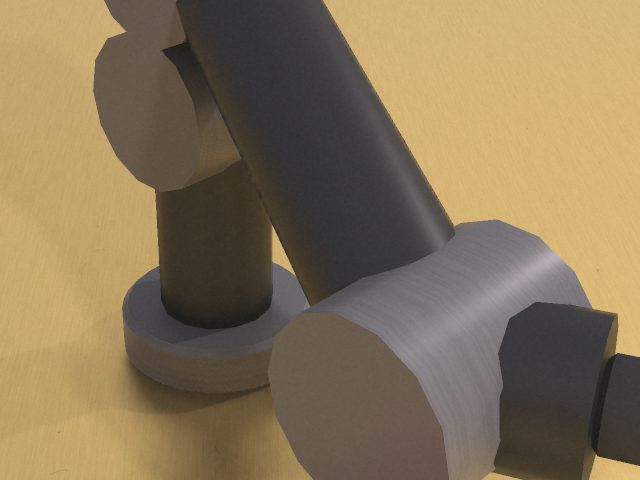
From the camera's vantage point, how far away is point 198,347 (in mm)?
766

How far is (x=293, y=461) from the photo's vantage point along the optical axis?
0.73 meters

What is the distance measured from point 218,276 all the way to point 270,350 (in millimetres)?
58

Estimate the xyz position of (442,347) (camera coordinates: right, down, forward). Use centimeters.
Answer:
(4.7, 4.1, 46.1)

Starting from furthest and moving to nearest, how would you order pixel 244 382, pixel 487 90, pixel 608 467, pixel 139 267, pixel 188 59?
pixel 487 90
pixel 139 267
pixel 244 382
pixel 608 467
pixel 188 59

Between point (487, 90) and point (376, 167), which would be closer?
point (376, 167)

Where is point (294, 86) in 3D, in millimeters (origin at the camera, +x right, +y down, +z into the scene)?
(-12, -72, 571)

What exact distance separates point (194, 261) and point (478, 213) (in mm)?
318

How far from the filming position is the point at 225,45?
0.60 metres

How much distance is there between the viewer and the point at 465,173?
41.77 inches

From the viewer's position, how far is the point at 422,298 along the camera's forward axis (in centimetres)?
47.7

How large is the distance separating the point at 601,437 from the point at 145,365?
383mm

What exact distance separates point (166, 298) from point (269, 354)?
7.8cm

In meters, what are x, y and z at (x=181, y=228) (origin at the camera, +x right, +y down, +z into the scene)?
(-0.086, -0.007, 0.752)

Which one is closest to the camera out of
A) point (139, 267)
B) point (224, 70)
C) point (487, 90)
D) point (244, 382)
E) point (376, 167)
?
point (376, 167)

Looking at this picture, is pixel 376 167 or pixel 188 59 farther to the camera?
pixel 188 59

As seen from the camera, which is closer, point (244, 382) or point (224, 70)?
point (224, 70)

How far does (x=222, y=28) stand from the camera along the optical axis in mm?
609

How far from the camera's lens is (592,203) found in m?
1.02

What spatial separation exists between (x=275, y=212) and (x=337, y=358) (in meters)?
0.11

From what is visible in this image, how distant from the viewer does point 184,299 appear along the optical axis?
2.553 feet

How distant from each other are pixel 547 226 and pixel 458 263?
498 millimetres

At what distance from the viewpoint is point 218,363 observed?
0.77 m
